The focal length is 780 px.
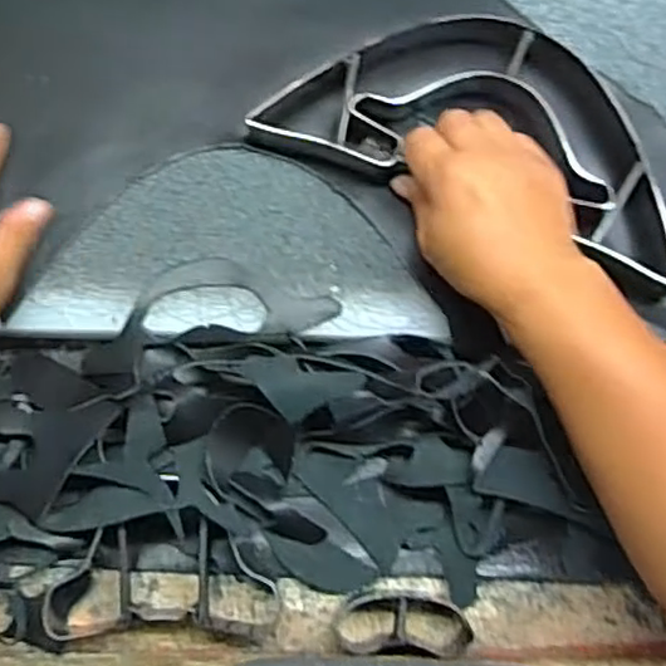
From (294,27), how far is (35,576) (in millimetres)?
385

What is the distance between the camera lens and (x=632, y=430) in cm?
38.9

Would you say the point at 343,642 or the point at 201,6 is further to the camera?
the point at 201,6

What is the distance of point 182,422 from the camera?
0.472m

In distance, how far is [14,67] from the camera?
50.2cm

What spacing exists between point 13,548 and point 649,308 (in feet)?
1.354

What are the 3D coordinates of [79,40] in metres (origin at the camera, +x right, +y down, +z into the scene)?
(-0.169, -0.194, 0.513)

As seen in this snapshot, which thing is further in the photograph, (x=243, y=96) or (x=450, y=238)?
(x=243, y=96)

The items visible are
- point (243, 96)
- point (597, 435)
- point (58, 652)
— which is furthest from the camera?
point (243, 96)

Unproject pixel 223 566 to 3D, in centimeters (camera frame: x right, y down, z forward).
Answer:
(-6.8, 14.2, 47.8)

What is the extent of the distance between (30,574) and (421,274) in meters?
0.298

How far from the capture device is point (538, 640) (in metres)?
0.475

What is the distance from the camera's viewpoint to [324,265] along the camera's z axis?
491 millimetres

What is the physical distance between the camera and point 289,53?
51.2cm

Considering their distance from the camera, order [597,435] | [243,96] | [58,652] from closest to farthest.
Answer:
[597,435] < [58,652] < [243,96]

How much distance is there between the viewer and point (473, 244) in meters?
0.421

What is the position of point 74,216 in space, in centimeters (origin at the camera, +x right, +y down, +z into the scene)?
(-16.3, -7.3, 48.6)

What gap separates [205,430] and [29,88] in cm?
25.0

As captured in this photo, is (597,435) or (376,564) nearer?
(597,435)

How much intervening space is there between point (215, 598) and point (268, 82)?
0.327m

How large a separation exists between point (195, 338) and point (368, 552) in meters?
0.168

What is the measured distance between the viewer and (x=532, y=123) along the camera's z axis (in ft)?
1.651

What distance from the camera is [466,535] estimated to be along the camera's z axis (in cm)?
48.0
